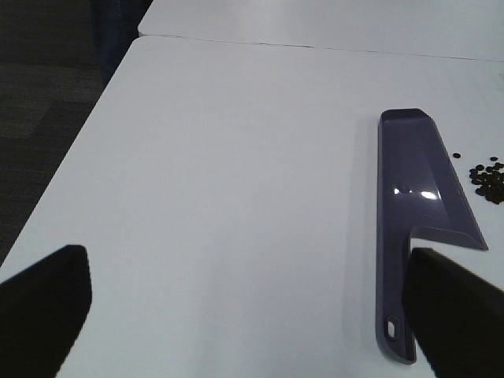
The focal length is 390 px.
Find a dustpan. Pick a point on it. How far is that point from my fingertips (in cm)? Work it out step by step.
Where the fingertips would meet: pixel (250, 274), depth ≈ 12.1 cm
Dustpan: pixel (417, 182), depth ≈ 45.0 cm
Ahead = object depth - fingertip depth = 45.0 - 12.1 = 32.9 cm
Right of the fingertips ≈ 19.2 cm
Down from the fingertips ≈ -2.0 cm
Distance = sqrt(ahead^2 + right^2 + down^2) = sqrt(32.9^2 + 19.2^2 + (-2.0)^2) = 38.1 cm
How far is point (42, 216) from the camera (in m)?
0.42
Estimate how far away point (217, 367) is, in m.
0.32
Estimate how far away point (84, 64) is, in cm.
187.0
